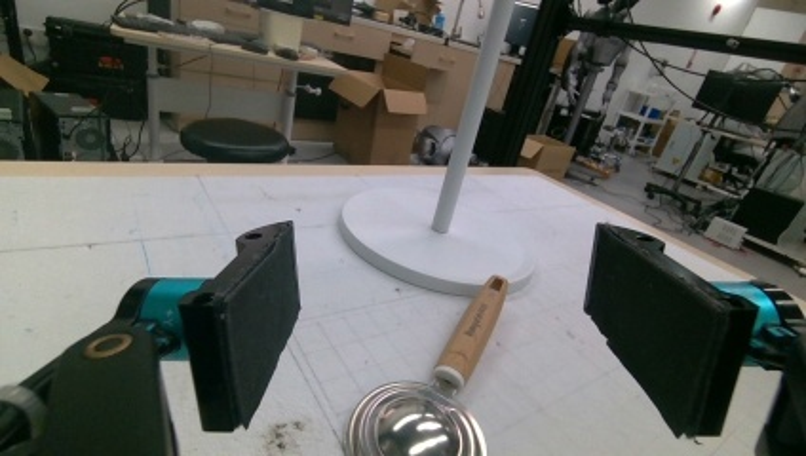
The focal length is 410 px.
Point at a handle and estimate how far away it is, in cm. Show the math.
Position in the image: (466, 346)
Edge pixels: (459, 325), (487, 341)
Span in pixels = sqrt((487 - 459)^2 + (341 - 325)^2) = 32 px
Real span: about 2.2 cm
Distance = focal length * real span / span in pixels = 410 * 2.2 / 32 = 28.2 cm
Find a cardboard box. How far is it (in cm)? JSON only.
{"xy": [381, 105], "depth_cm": 231.9}
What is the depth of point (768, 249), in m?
2.797
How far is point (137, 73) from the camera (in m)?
2.349
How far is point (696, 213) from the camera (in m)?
3.131
